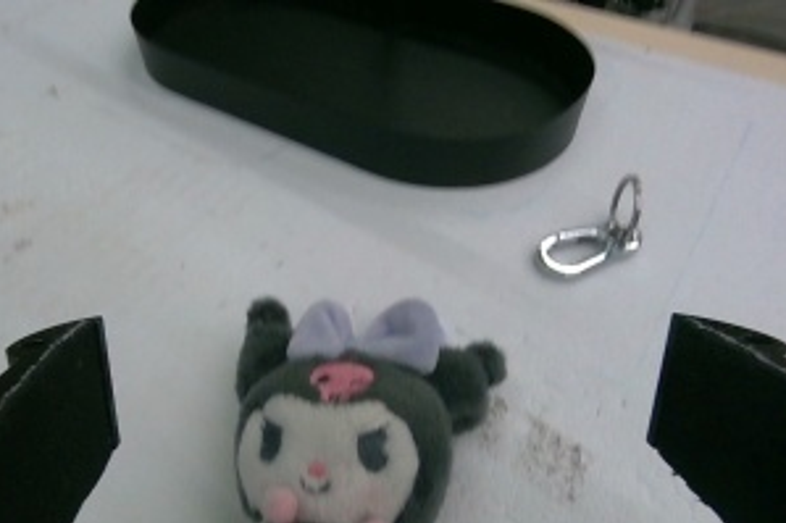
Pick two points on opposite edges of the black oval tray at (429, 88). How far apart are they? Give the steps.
Actual size ≈ 23.3 cm
Edge pixels: (182, 93), (584, 93)
Apparent size = 584 - 182 = 402 px
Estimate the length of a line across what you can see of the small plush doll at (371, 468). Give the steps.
Actual size ≈ 5.7 cm
Edge pixels: (239, 459), (448, 474)
Apparent size = √((448 - 239)² + (474 - 459)²) = 210 px
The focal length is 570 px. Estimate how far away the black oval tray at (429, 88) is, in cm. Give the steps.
Depth = focal length · actual size / apparent size = 570 · 23.3 / 402 = 33.0 cm
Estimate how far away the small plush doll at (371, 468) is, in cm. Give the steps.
Depth = focal length · actual size / apparent size = 570 · 5.7 / 210 = 15.5 cm
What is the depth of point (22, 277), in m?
0.264
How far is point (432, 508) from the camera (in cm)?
15.4
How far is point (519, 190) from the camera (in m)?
0.285
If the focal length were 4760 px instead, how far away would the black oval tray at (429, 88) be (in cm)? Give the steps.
Depth = focal length · actual size / apparent size = 4760 · 23.3 / 402 = 275.9 cm
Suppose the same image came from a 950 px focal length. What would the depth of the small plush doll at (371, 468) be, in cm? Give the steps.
Depth = focal length · actual size / apparent size = 950 · 5.7 / 210 = 25.8 cm
